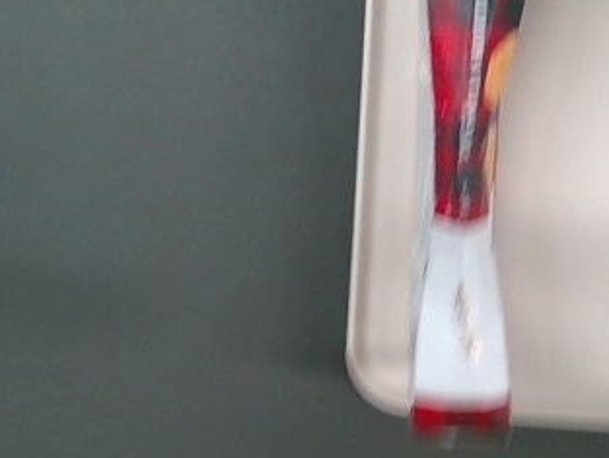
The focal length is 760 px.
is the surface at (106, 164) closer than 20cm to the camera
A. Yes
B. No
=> B.
